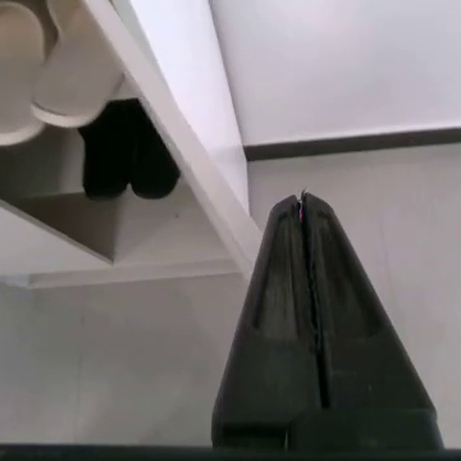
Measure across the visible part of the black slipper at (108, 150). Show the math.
True span ≈ 8.9 cm
Edge pixels: (84, 153), (134, 148)
Apparent span = √((134 − 84)² + (153 − 148)²) = 50 px
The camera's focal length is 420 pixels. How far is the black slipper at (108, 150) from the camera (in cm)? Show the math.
Depth = focal length × true span ÷ apparent span = 420 × 8.9 ÷ 50 = 74.8 cm
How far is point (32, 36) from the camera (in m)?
0.525
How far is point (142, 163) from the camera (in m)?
0.750
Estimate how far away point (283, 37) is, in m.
0.777
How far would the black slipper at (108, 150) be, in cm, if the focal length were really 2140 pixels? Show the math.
Depth = focal length × true span ÷ apparent span = 2140 × 8.9 ÷ 50 = 380.9 cm
